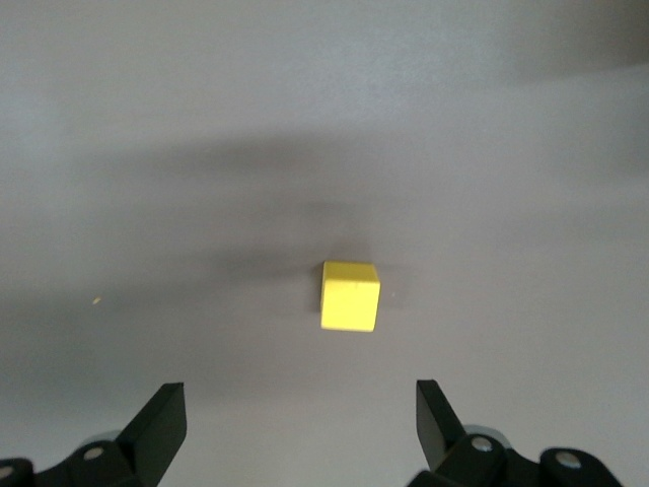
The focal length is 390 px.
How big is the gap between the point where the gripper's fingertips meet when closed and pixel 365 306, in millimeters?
198

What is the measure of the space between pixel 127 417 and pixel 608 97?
0.60 meters

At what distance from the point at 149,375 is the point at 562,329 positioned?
457 mm

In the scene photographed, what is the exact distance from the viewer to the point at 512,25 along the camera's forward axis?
0.33 m

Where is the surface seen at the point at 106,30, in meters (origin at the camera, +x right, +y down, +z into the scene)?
(-0.184, -0.180, 0.326)

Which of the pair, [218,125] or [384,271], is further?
[384,271]

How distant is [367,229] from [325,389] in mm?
192

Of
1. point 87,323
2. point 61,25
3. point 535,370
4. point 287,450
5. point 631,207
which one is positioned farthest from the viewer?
point 287,450

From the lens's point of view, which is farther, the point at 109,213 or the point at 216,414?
the point at 216,414

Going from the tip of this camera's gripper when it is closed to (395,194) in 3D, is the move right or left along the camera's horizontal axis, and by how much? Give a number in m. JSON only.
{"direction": "right", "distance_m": 0.076}

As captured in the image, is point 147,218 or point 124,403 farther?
point 124,403

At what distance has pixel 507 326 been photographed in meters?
0.42

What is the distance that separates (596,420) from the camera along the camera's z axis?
464 millimetres

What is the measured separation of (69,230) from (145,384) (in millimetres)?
186

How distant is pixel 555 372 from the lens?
44.1 centimetres

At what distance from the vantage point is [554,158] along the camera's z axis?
0.36 m

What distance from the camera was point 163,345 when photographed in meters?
0.42

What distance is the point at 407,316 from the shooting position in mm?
416

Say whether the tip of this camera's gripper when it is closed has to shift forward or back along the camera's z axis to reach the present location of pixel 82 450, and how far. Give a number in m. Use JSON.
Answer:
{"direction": "back", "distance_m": 0.061}

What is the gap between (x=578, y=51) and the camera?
33.6 centimetres

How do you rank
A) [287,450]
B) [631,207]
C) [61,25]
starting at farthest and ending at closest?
[287,450], [631,207], [61,25]

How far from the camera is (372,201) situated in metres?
0.38

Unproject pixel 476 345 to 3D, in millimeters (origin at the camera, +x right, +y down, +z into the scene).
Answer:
(163, 110, 428)

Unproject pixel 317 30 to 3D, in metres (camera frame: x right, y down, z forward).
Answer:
(-0.008, -0.181, 0.329)

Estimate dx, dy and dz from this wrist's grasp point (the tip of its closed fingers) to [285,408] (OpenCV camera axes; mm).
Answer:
(-37, 129, 287)

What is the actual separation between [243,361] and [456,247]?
0.26 m

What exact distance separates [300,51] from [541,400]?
45.6 cm
